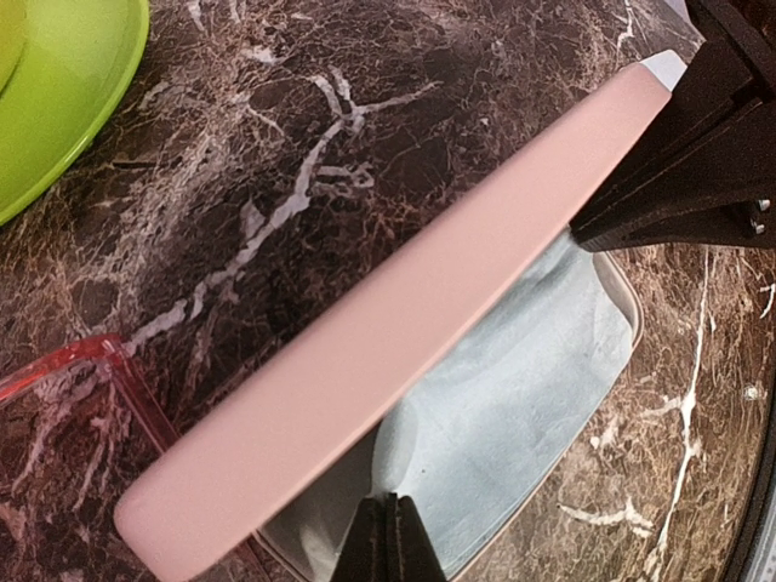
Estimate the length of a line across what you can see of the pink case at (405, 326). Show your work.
Actual size ≈ 1.5 cm
Opposite edges: (365, 280), (435, 360)
Size in pixels = sqrt((435 - 365)^2 + (360 - 280)^2) = 106 px
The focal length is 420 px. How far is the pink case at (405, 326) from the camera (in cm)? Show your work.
Distance from the camera = focal length * actual size / size in pixels = 420 * 1.5 / 106 = 5.9 cm
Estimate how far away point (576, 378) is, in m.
0.147
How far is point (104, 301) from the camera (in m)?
0.114
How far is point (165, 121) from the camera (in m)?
0.131
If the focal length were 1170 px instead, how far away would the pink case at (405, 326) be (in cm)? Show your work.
Distance from the camera = focal length * actual size / size in pixels = 1170 * 1.5 / 106 = 16.6 cm
